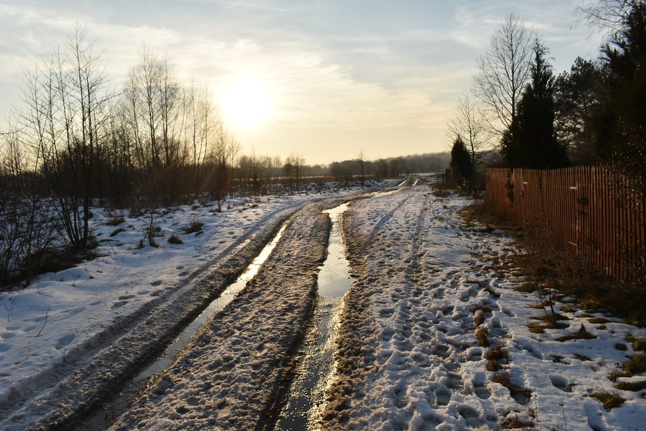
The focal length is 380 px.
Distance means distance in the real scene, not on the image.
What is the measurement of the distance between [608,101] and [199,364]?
31.6 ft

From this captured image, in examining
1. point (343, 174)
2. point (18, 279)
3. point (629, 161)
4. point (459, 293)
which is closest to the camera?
point (629, 161)

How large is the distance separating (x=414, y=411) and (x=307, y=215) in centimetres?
1427

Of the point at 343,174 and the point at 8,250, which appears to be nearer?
the point at 8,250

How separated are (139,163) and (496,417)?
32.5m

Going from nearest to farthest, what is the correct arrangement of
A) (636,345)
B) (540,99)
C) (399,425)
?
(399,425) < (636,345) < (540,99)

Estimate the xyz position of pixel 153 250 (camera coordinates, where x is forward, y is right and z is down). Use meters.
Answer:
(10.64, -4.70, 0.96)

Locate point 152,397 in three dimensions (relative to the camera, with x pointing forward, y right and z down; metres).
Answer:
(3.90, -1.73, 1.84)

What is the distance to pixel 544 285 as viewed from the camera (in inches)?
252

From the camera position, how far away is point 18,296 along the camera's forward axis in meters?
6.62

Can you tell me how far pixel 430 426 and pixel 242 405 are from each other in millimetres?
1740

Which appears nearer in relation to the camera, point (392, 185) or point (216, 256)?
point (216, 256)

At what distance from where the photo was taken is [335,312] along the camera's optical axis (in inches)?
239

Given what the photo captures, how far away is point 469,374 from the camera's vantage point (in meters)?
4.00

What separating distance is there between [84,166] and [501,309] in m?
10.9

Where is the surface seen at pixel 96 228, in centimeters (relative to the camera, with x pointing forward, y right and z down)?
(1371, -807, 45)

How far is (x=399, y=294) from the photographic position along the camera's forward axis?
6.59 metres

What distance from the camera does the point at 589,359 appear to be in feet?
13.2

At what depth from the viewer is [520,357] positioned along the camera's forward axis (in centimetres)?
420

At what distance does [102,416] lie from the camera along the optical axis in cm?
368

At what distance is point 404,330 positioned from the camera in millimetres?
5191

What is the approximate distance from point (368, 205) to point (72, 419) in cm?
1763
